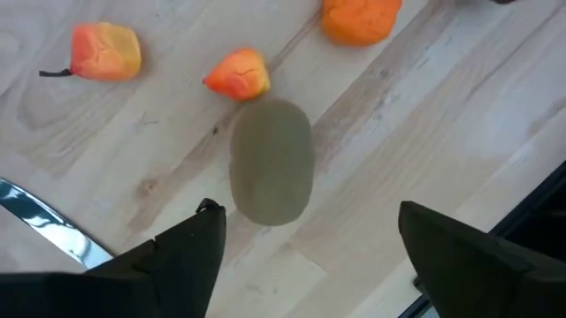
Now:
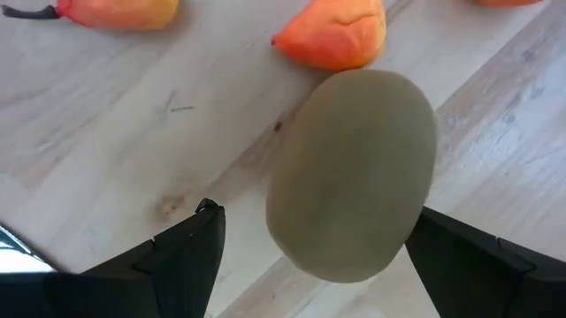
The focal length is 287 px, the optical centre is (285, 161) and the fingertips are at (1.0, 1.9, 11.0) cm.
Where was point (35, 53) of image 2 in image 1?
[58, 95]
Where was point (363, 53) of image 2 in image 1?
[252, 91]
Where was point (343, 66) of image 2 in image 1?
[244, 98]
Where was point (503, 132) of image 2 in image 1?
[376, 126]
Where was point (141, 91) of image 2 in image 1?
[123, 113]
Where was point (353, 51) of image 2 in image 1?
[247, 90]
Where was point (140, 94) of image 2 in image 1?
[123, 115]
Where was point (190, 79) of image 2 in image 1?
[154, 104]
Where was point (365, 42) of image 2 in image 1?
[252, 85]
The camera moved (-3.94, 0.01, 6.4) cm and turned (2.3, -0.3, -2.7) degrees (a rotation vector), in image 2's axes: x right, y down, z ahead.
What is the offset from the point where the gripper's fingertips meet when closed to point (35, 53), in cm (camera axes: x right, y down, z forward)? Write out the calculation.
In image 1: (58, 95)
Lens distortion: small
Without the rotation = (58, 95) rotated by (-2.3, 0.3, 2.7) degrees = (66, 97)
Shift in y = 97 - 53 = 44 px
Pixels from centre = 97 - 161 = -64 px
Depth = (focal length * move down - pixels from centre * move ahead) / shift = (287 * 0.01 - (-64) * 6.4) / 44 = (2.87 - (-409.6)) / 44 = 412.47 / 44 = 9.4 cm
Right of the camera = (x - centre x) * depth / focal length = (35 - 285) * 9.4 / 287 = -8.2 cm
Down from the camera = (y - centre y) * depth / focal length = (53 - 161) * 9.4 / 287 = -3.5 cm
Offset = (right, down, depth) - fingertips = (-8.2, -3.5, 9.4) - (1.0, 1.9, 11.0) = (-9.2, -5.4, -1.6) cm
Between the fingers? no
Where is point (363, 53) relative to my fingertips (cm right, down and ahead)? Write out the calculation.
In image 1: (252, 91)
Lens distortion: small
Without the rotation = (252, 91) rotated by (-2.3, 0.3, 2.7) degrees = (257, 102)
Shift in x = 257 - 363 = -106 px
Pixels from centre = 257 - 285 = -28 px
Depth = (focal length * move right - pixels from centre * move ahead) / shift = (287 * (-3.94) - (-28) * 6.4) / (-106) = (-1130.78 - (-179.2)) / (-106) = -951.58 / (-106) = 9.0 cm
Right of the camera = (x - centre x) * depth / focal length = (363 - 285) * 9.0 / 287 = 2.4 cm
Down from the camera = (y - centre y) * depth / focal length = (53 - 161) * 9.0 / 287 = -3.4 cm
Offset = (right, down, depth) - fingertips = (2.4, -3.4, 9.0) - (1.0, 1.9, 11.0) = (1.4, -5.3, -2.0) cm
Between the fingers? no
